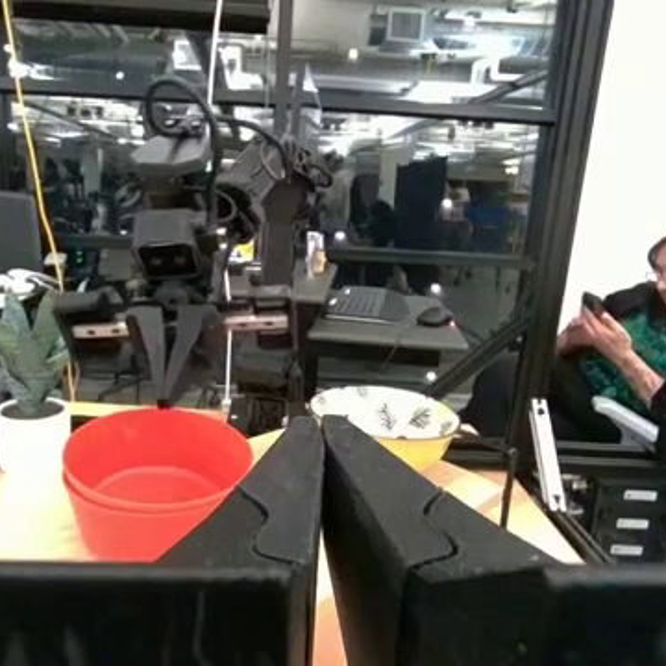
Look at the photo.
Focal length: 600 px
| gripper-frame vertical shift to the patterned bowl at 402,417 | 19 cm down |
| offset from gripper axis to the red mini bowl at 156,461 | 9 cm left / 18 cm down |
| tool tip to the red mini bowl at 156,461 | 35 cm |
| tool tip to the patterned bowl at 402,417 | 44 cm |
